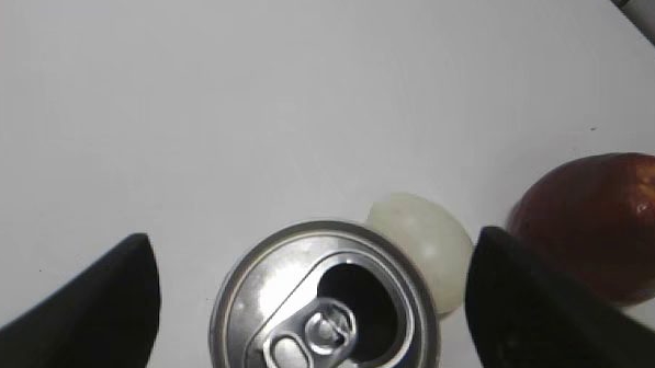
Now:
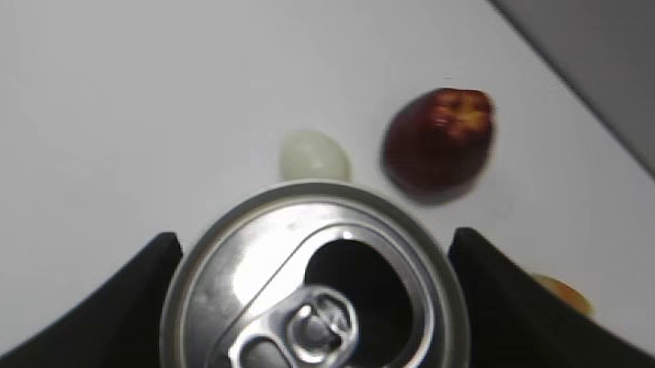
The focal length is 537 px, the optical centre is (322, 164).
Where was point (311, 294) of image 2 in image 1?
moved
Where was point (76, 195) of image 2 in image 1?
[65, 257]
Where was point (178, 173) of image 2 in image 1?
[216, 236]
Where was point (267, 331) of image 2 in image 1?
moved
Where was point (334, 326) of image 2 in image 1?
moved
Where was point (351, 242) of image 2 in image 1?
moved
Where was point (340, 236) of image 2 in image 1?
moved
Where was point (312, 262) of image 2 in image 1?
moved
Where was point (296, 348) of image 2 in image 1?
moved
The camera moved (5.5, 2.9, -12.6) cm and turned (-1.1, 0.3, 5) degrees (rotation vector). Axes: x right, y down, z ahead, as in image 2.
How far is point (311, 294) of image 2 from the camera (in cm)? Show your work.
Match in image 1: it moved, so can't triangulate
Estimated depth ≈ 9.9 cm
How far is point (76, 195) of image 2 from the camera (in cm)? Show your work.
Match in image 1: (65, 257)
Lens distortion: small
With the camera's turn undone = (65, 257) rotated by (1.1, -0.3, -5) degrees = (71, 269)
Parallax in y = 269 - 195 = 74 px
Pixels from centre = 269 - 164 = 105 px
Depth = (focal length · move down - pixels from centre · move ahead) / parallax = (537 · 2.9 - 105 · (-12.6)) / 74 = (1557.3 - (-1323)) / 74 = 2880.3 / 74 = 38.9 cm
